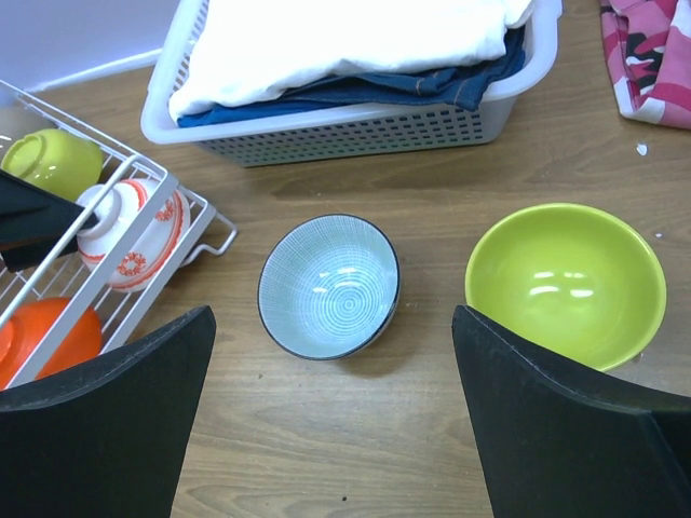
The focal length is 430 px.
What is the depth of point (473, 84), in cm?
26.1
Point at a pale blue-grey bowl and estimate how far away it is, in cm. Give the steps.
Pixel: (328, 285)
Opposite edges: (328, 215), (328, 358)
Size in pixels = 358 - 215 = 143 px
Actual size ≈ 11.1 cm
Depth = focal length * actual size / size in pixels = 430 * 11.1 / 143 = 33.4 cm
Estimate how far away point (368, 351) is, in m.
0.342
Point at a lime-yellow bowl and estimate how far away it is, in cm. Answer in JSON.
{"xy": [52, 158], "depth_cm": 44.0}
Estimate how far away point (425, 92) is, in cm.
26.6
